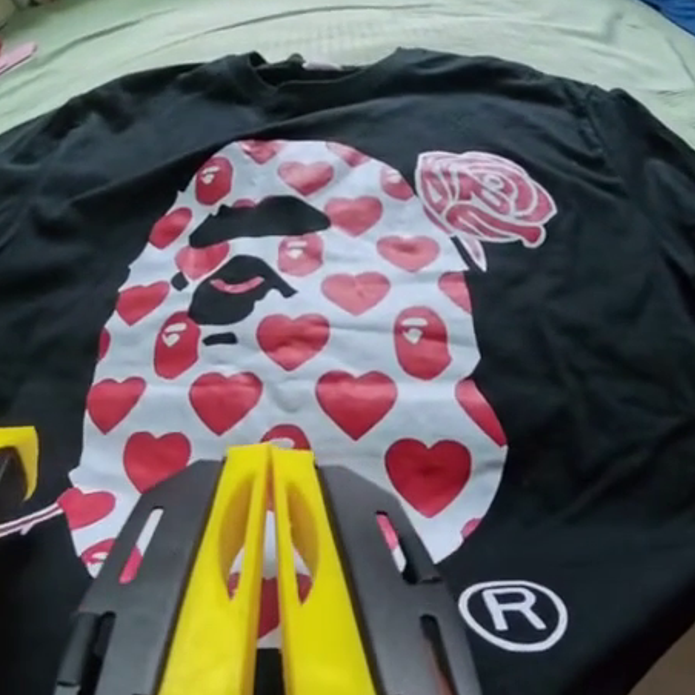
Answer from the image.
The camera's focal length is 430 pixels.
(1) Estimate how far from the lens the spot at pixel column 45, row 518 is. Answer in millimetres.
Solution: 171
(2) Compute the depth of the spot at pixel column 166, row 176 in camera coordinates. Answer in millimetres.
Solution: 301
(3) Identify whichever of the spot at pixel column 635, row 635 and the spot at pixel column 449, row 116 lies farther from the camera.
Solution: spot at pixel column 449, row 116
